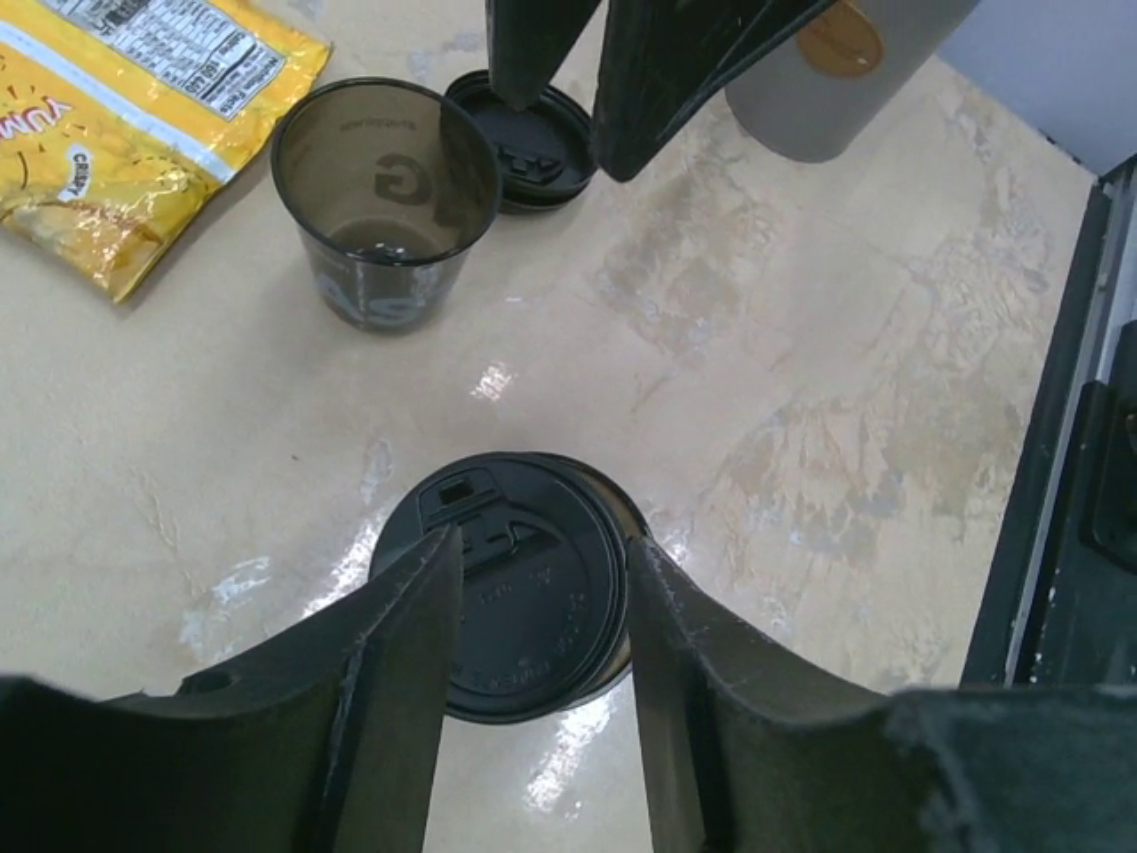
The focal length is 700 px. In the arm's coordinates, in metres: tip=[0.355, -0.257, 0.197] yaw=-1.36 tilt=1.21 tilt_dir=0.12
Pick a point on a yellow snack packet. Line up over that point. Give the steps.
Yellow snack packet: at (139, 102)
Where the gripper would land: (492, 595)
Gap right in the image: about -0.168 m
Gap up in the image: about 0.231 m
Image right, in the arm's axes = (cos(yaw), sin(yaw)) = (cos(-1.36), sin(-1.36)) = (0.209, -0.978)
Image up, in the arm's axes = (-sin(yaw), cos(yaw)) = (0.978, 0.209)
Move = gap right * image right + gap up * image up = -0.168 * (0.209, -0.978) + 0.231 * (0.978, 0.209) = (0.191, 0.213) m
New position = tip + move = (0.355, -0.257) + (0.191, 0.213) = (0.546, -0.044) m
Length of the move = sqrt(0.191^2 + 0.213^2) = 0.286 m
Lined up already (within 0.02 m)? 0.286 >= 0.02, so no
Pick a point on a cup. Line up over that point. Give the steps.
Cup: at (384, 173)
Where the gripper would land: (492, 595)
Gap right in the image: about -0.053 m
Gap up in the image: about 0.203 m
Image right, in the arm's axes = (cos(yaw), sin(yaw)) = (cos(-1.36), sin(-1.36)) = (0.209, -0.978)
Image up, in the arm's axes = (-sin(yaw), cos(yaw)) = (0.978, 0.209)
Move = gap right * image right + gap up * image up = -0.053 * (0.209, -0.978) + 0.203 * (0.978, 0.209) = (0.187, 0.094) m
New position = tip + move = (0.355, -0.257) + (0.187, 0.094) = (0.542, -0.163) m
Length of the move = sqrt(0.187^2 + 0.094^2) = 0.209 m
Lined up already (within 0.02 m)? 0.209 >= 0.02, so no
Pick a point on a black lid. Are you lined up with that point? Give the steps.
Black lid: at (542, 143)
Where the gripper would land: (492, 595)
Gap right in the image: about 0.029 m
Gap up in the image: about 0.269 m
Image right, in the arm's axes = (cos(yaw), sin(yaw)) = (cos(-1.36), sin(-1.36)) = (0.209, -0.978)
Image up, in the arm's axes = (-sin(yaw), cos(yaw)) = (0.978, 0.209)
Move = gap right * image right + gap up * image up = 0.029 * (0.209, -0.978) + 0.269 * (0.978, 0.209) = (0.269, 0.028) m
New position = tip + move = (0.355, -0.257) + (0.269, 0.028) = (0.624, -0.229) m
Length of the move = sqrt(0.269^2 + 0.028^2) = 0.270 m
Lined up (within 0.02 m)? 0.270 >= 0.02, so no
